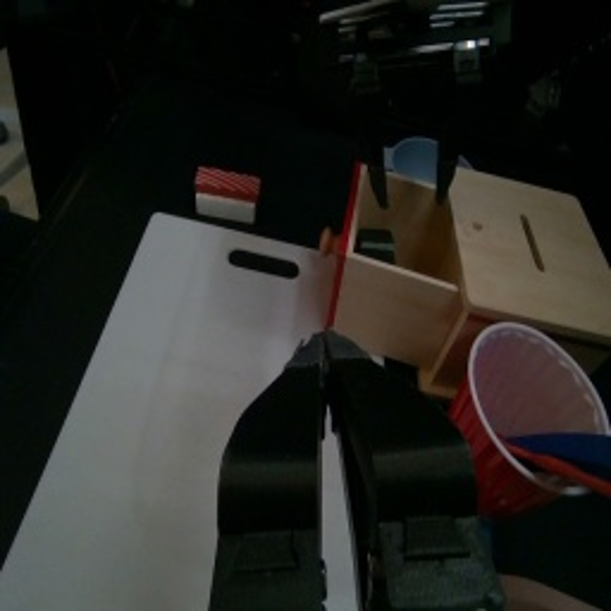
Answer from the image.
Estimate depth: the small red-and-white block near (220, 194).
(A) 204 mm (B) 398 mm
B
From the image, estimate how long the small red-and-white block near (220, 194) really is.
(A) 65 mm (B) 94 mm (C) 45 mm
A
